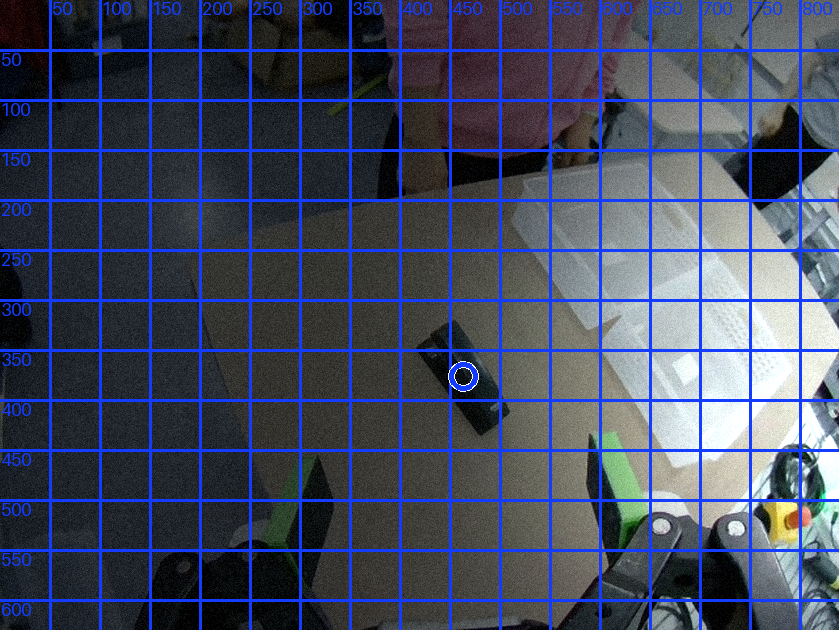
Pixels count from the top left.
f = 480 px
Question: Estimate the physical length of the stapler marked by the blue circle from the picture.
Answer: Roughly 11.4 cm at its longest.

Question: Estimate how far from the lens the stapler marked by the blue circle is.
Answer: 46.6 cm or so.

